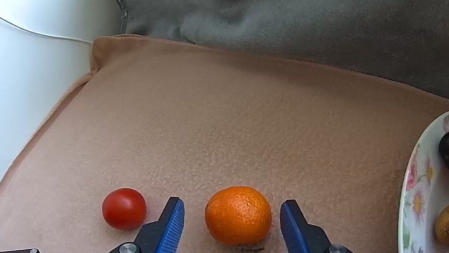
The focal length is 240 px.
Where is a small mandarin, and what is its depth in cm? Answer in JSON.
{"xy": [238, 215], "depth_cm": 11.4}
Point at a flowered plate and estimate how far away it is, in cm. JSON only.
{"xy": [416, 209], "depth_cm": 9.3}
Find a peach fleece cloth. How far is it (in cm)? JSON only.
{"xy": [228, 117], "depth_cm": 19.5}
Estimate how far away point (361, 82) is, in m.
0.17
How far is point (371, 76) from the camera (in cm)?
16.4
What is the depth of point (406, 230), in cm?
8.5
